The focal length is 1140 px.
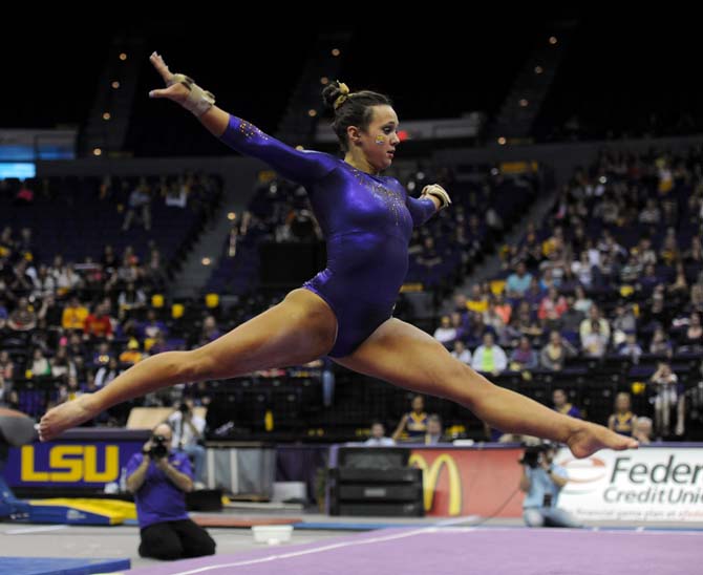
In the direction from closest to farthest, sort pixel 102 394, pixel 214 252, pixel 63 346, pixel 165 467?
pixel 102 394 → pixel 165 467 → pixel 63 346 → pixel 214 252

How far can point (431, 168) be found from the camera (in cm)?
2334

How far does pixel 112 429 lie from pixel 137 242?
9.73 metres

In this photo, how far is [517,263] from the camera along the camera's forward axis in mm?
18250

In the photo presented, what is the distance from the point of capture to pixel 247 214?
2255cm

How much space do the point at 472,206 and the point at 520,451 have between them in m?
9.58

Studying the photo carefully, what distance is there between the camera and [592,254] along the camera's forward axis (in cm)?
1791

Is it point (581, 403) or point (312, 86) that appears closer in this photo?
point (581, 403)

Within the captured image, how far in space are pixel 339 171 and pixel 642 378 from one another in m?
10.3

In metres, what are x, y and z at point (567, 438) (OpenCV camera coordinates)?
(0.87, 0.61, 4.61)

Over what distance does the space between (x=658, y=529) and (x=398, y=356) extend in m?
7.36

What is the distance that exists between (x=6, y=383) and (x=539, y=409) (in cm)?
1281

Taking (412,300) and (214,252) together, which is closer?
(412,300)

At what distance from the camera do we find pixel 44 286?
20516 mm

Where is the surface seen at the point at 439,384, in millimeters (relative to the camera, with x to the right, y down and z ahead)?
(352, 390, 4590)

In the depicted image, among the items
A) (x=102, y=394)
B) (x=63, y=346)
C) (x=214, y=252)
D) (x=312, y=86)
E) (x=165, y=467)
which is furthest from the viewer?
(x=312, y=86)

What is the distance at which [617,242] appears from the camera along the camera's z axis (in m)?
18.4

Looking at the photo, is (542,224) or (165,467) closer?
(165,467)

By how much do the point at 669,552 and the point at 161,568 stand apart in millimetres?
2549

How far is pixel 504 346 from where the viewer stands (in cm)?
1569

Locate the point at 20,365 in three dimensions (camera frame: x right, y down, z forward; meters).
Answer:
(-5.25, 1.24, 18.09)

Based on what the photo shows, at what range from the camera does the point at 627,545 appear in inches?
247

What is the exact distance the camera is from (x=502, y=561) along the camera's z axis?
5.43 metres
